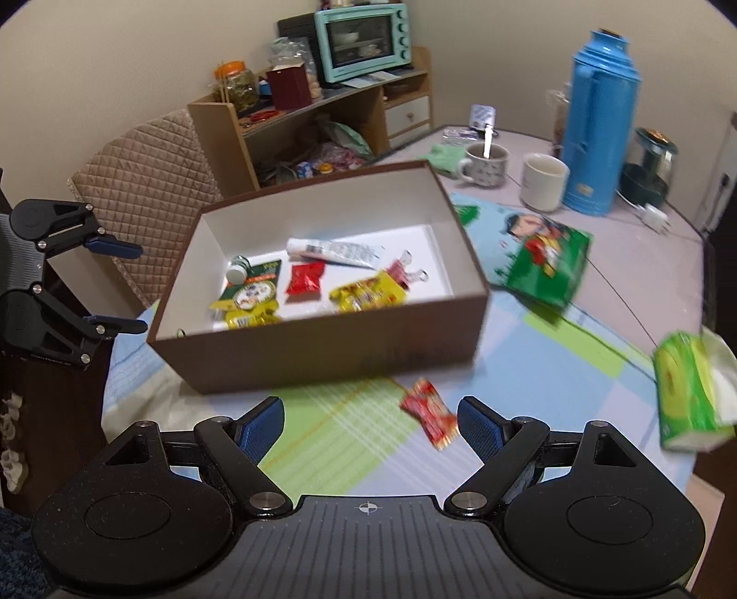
The point at (391, 308) has a depth from the camera of 28.7 cm.
The point at (193, 199) has a depth from the camera of 96.4 cm.
The point at (207, 243) has a depth from the camera of 46.5 cm.
